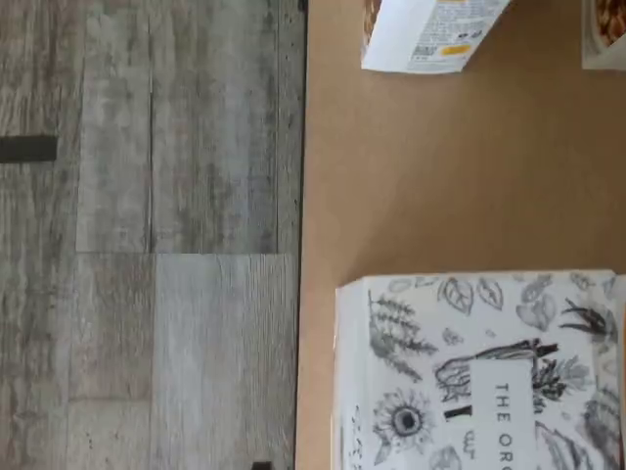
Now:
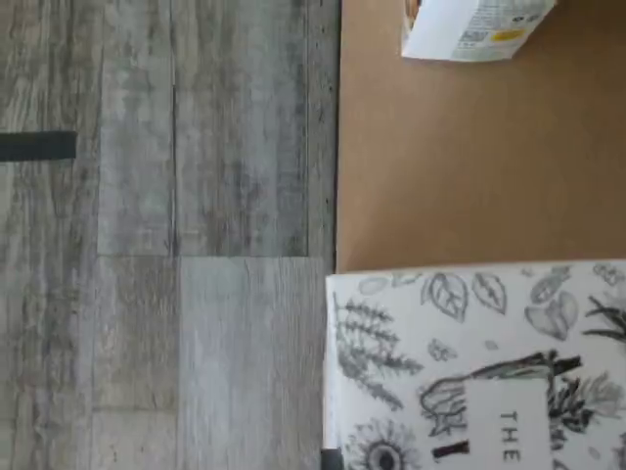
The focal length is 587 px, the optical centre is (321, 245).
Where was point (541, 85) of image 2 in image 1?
[485, 96]
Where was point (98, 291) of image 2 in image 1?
[76, 286]
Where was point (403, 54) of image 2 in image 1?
[363, 66]
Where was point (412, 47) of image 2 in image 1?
[370, 60]
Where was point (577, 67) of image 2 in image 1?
[517, 80]
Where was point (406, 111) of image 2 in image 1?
[365, 117]
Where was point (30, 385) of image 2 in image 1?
[9, 376]
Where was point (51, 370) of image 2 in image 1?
[29, 362]
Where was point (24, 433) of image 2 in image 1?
[3, 422]
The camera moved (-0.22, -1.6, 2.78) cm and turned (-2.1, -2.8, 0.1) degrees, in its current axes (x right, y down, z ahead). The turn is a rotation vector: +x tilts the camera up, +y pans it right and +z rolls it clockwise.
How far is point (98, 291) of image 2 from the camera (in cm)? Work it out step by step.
Same point in image 1: (76, 286)
Lens distortion: small
Without the rotation = (76, 286) rotated by (2.1, 2.8, -0.1) degrees = (110, 264)
Parallax in y = 264 - 291 = -27 px
Pixels from centre = 264 - 245 = 19 px
Depth = (focal length * move down - pixels from centre * move ahead) / parallax = (587 * (-1.6) - 19 * 2.78) / (-27) = (-939.2 - 52.82) / (-27) = -992.02 / (-27) = 36.7 cm
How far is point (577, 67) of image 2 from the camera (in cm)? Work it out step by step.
Same point in image 1: (517, 80)
Lens distortion: small
Without the rotation = (517, 80) rotated by (2.1, 2.8, -0.1) degrees = (552, 53)
Parallax in x = 552 - 577 = -25 px
Pixels from centre = 552 - 321 = 231 px
Depth = (focal length * move right - pixels from centre * move ahead) / parallax = (587 * (-0.22) - 231 * 2.78) / (-25) = (-129.14 - 642.18) / (-25) = -771.32 / (-25) = 30.9 cm
